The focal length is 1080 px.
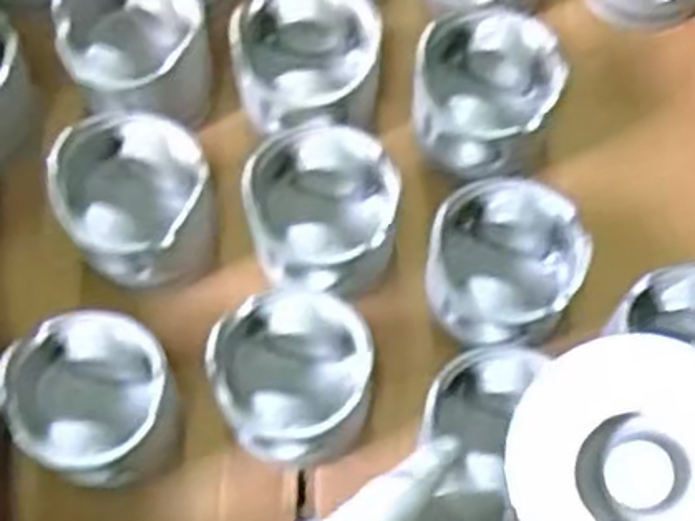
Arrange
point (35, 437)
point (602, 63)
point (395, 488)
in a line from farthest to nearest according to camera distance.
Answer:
point (602, 63) → point (35, 437) → point (395, 488)

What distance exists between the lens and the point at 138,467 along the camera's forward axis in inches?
25.64

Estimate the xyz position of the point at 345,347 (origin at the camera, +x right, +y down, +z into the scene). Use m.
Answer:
(-0.001, 0.053, 0.649)

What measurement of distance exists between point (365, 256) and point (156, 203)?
15.0cm

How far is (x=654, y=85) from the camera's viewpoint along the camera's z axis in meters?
0.760

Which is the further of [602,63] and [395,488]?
[602,63]

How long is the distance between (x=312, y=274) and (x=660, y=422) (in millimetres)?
328

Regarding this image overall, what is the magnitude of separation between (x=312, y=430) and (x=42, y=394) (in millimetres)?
174

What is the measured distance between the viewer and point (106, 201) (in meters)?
0.703

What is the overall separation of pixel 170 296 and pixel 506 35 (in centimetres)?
27.3

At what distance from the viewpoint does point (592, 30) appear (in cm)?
77.6

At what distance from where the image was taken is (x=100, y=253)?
0.661 meters

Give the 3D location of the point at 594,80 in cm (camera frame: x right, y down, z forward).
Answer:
(17.1, -12.4, 76.1)

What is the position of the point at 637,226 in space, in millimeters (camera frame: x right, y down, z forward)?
(196, -23, 733)

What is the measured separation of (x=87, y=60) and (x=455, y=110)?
0.232 meters

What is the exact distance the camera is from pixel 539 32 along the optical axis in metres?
0.696

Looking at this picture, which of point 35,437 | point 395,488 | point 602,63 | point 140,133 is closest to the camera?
point 395,488

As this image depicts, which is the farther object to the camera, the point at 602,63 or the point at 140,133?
the point at 602,63

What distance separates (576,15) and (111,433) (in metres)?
0.436

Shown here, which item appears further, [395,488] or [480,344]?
[480,344]

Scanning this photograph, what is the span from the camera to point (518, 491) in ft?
1.293

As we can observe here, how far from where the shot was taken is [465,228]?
697 mm

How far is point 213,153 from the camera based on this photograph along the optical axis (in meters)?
0.764
